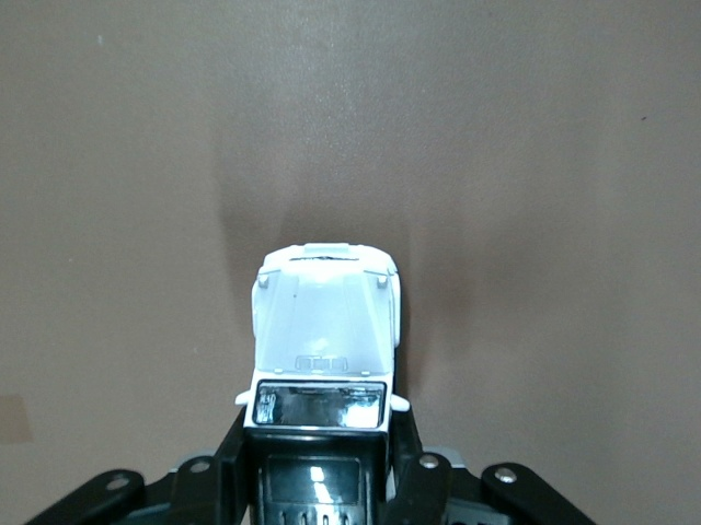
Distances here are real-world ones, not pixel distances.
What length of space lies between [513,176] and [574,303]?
53mm

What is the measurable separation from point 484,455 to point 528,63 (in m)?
0.15

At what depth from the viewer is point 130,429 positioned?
184 mm

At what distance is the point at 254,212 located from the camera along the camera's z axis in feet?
0.53

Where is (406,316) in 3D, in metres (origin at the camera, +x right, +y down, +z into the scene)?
(0.021, 0.019, 0.165)

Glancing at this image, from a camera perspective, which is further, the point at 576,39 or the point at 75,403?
the point at 75,403

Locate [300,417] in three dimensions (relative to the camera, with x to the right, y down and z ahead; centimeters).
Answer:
(-1.6, 4.5, 12.8)

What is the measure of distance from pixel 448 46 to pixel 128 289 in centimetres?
15.4

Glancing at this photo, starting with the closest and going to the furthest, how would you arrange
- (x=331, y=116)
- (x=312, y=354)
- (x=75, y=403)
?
(x=312, y=354), (x=331, y=116), (x=75, y=403)

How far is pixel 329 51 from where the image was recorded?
0.493 feet

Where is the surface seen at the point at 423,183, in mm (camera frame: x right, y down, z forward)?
(25, -31, 156)

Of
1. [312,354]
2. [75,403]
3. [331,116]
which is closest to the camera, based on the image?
[312,354]

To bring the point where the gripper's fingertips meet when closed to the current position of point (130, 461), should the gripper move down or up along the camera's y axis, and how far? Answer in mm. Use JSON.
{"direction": "down", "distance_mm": 24}

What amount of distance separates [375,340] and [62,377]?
0.14 metres

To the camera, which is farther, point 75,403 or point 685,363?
point 75,403

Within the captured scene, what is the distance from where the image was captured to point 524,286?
15.9 cm

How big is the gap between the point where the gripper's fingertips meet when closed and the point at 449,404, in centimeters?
5.0

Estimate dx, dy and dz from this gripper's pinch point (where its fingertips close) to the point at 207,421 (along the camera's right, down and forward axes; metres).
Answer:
(-0.052, 0.004, 0.016)

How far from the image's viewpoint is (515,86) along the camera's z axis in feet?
0.48

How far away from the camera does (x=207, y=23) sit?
15.2 cm

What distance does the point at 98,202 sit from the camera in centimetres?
16.7

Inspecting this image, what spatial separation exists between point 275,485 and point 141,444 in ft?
0.30

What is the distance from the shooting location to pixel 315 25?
149 millimetres

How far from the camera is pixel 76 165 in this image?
165 millimetres

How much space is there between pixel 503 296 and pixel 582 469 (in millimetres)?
80

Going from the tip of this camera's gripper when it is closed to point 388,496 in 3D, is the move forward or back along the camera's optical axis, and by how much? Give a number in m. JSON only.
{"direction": "back", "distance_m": 0.033}
